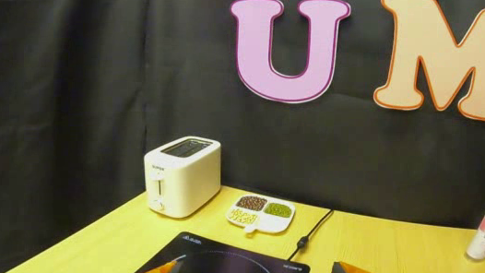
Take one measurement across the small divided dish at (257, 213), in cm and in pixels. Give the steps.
Actual span: about 15.0 cm
Edge pixels: (229, 208), (289, 223)
Apparent span = sqrt((289 - 229)^2 + (223 - 208)^2) = 62 px
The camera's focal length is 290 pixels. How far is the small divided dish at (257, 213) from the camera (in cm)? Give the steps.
Distance from the camera = focal length * actual span / apparent span = 290 * 15.0 / 62 = 70.2 cm
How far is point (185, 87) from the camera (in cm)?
79.4
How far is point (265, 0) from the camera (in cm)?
65.4
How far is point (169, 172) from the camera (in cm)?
60.7
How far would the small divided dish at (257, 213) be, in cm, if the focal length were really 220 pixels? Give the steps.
Distance from the camera = focal length * actual span / apparent span = 220 * 15.0 / 62 = 53.2 cm
